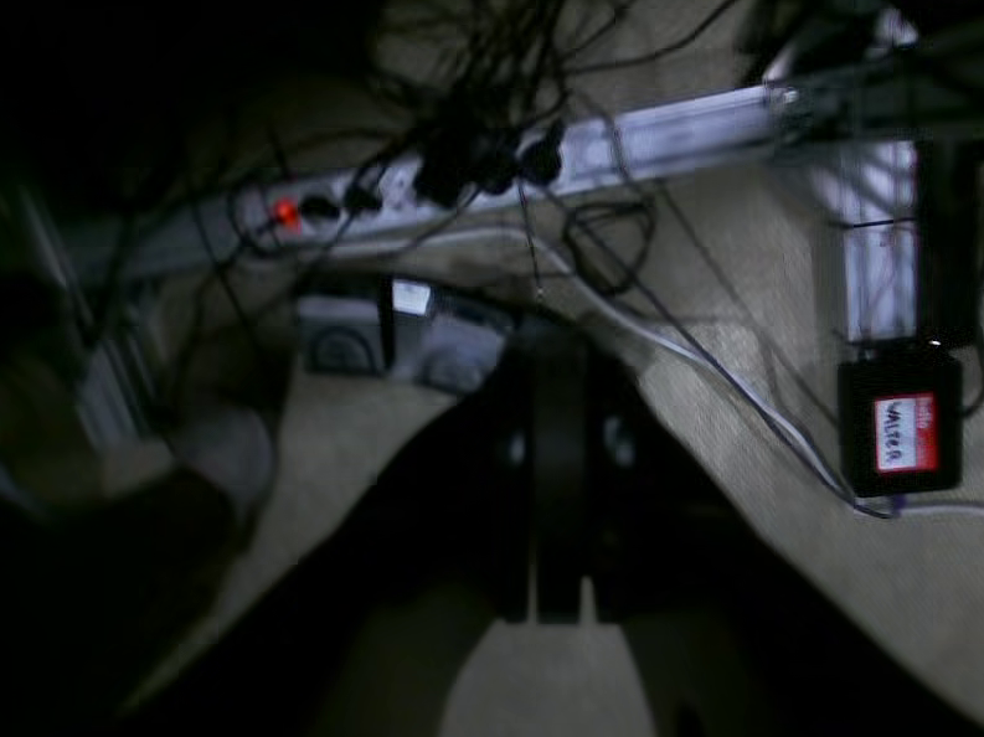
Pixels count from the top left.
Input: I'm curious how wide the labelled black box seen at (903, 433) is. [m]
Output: 0.106m
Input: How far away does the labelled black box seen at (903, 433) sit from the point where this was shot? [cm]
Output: 61.6cm
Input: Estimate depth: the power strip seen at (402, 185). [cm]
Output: 58.8cm
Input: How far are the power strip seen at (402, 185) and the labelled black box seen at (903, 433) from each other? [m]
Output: 0.504m
